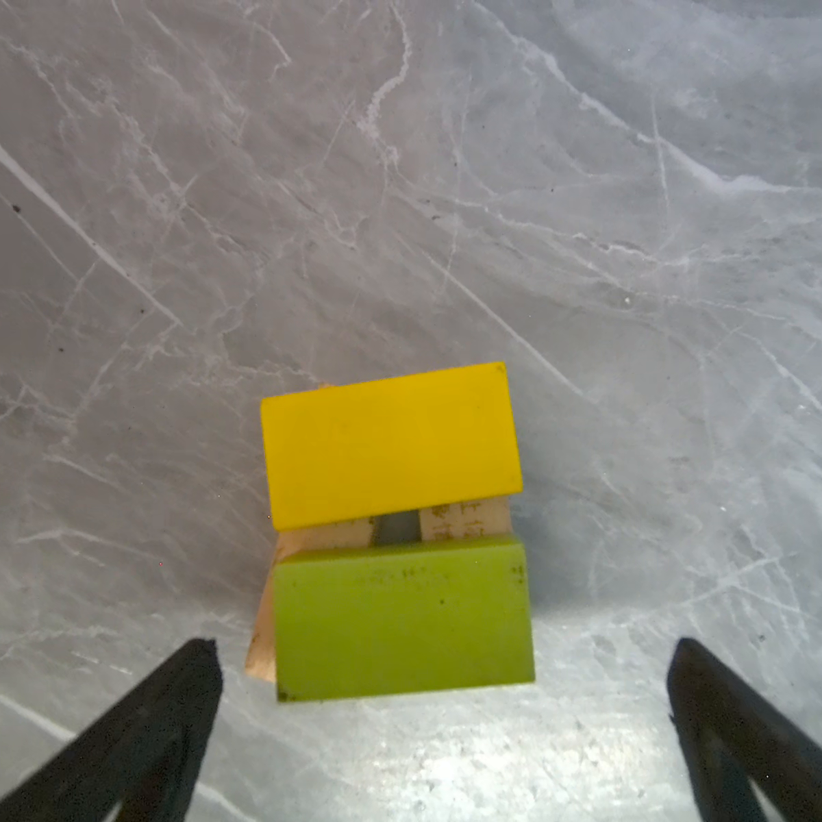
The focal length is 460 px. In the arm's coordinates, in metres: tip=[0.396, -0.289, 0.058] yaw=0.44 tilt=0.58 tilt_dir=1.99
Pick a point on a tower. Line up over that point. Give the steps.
Tower: at (394, 490)
Going straight down, the gripper lands at: (438, 641)
Offset right in the picture ≈ -0.010 m
Offset up in the picture ≈ 0.032 m
Picture right, in the arm's axes = (cos(yaw), sin(yaw)) = (cos(0.44), sin(0.44)) = (0.905, 0.426)
Picture up, in the arm's axes = (-sin(yaw), cos(yaw)) = (-0.426, 0.905)
Move = offset right * picture right + offset up * picture up = -0.010 * (0.905, 0.426) + 0.032 * (-0.426, 0.905) = (-0.023, 0.025) m
New position = tip + move = (0.396, -0.289) + (-0.023, 0.025) = (0.373, -0.264) m
Distance to move = sqrt((-0.023)^2 + 0.025^2) = 0.034 m
Lined up to begin with (within 0.02 m)? 0.034 >= 0.02, so no
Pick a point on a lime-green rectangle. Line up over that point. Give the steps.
Lime-green rectangle: at (403, 620)
Going straight down, the gripper lands at: (438, 641)
Offset right in the picture ≈ -0.008 m
Offset up in the picture ≈ 0.004 m
Picture right, in the arm's axes = (cos(yaw), sin(yaw)) = (cos(0.44), sin(0.44)) = (0.905, 0.426)
Picture up, in the arm's axes = (-sin(yaw), cos(yaw)) = (-0.426, 0.905)
Move = offset right * picture right + offset up * picture up = -0.008 * (0.905, 0.426) + 0.004 * (-0.426, 0.905) = (-0.009, 0.000) m
New position = tip + move = (0.396, -0.289) + (-0.009, 0.000) = (0.387, -0.289) m
Distance to move = sqrt((-0.009)^2 + 0.000^2) = 0.009 m
Lined up to begin with (within 0.02 m)? 0.009 < 0.02, so yes
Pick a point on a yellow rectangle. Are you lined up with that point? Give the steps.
Yellow rectangle: at (390, 440)
Going straight down, the gripper lands at: (438, 641)
Offset right in the picture ≈ -0.011 m
Offset up in the picture ≈ 0.044 m
Picture right, in the arm's axes = (cos(yaw), sin(yaw)) = (cos(0.44), sin(0.44)) = (0.905, 0.426)
Picture up, in the arm's axes = (-sin(yaw), cos(yaw)) = (-0.426, 0.905)
Move = offset right * picture right + offset up * picture up = -0.011 * (0.905, 0.426) + 0.044 * (-0.426, 0.905) = (-0.029, 0.035) m
New position = tip + move = (0.396, -0.289) + (-0.029, 0.035) = (0.367, -0.254) m
Distance to move = sqrt((-0.029)^2 + 0.035^2) = 0.045 m
Lined up (within 0.02 m)? 0.045 >= 0.02, so no
